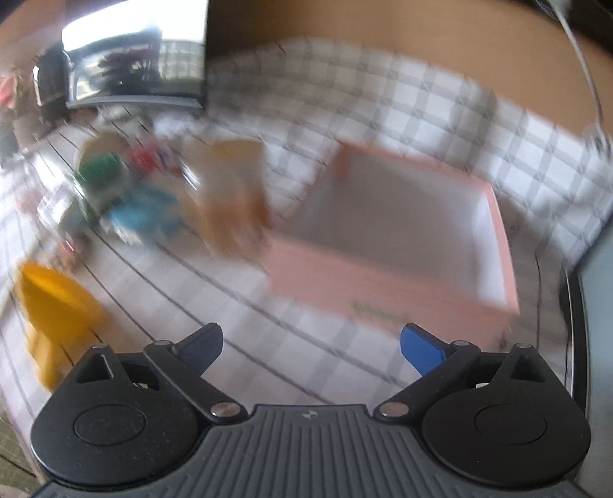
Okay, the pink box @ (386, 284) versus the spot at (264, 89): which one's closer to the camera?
The pink box @ (386, 284), by the look of it.
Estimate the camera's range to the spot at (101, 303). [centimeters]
Somewhere near 21.6 cm.
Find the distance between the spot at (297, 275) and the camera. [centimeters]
It's roughly 22.0 cm from the lens.
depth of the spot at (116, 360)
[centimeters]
Approximately 6.7 cm.
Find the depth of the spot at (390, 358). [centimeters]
I'd say 20.0 cm.
